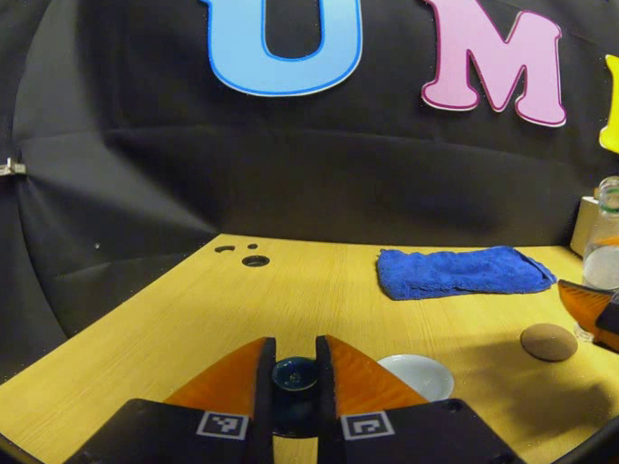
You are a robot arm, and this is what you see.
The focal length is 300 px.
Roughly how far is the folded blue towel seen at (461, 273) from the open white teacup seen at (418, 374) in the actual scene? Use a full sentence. Measured in 3D, the distance from the folded blue towel seen at (461, 273) to the open white teacup seen at (418, 374) is 30.3 cm.
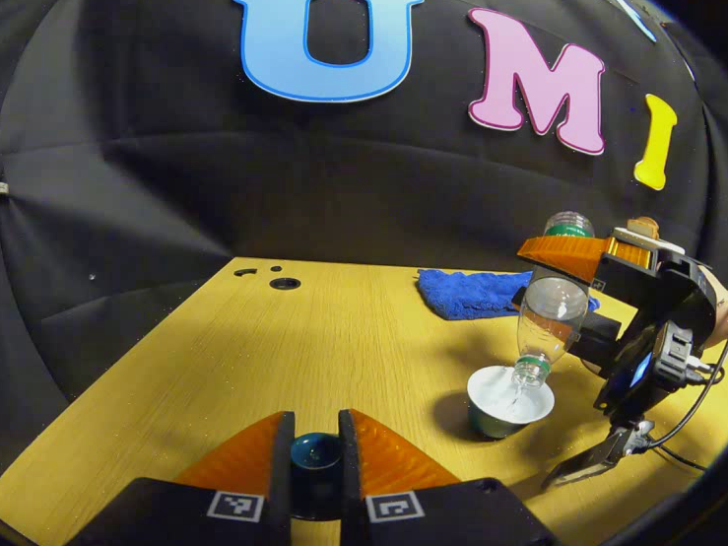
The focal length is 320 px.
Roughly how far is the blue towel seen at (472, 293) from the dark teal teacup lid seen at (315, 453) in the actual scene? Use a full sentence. Measured in 3D, the distance from the blue towel seen at (472, 293) to the dark teal teacup lid seen at (315, 453) is 46.5 cm.
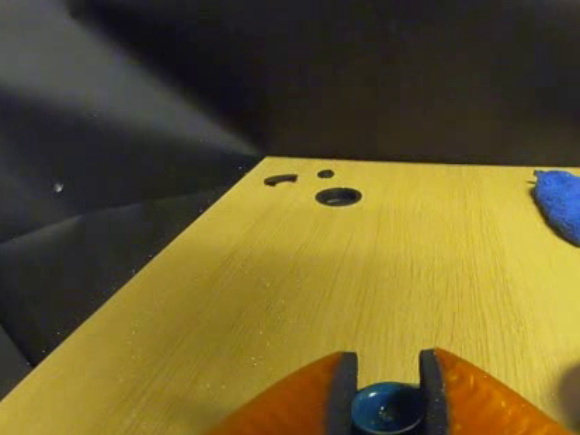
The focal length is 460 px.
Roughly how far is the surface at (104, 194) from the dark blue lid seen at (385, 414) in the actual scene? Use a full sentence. Measured in 3D, the distance from the surface at (104, 194) to the dark blue lid seen at (385, 414) is 60.4 cm.
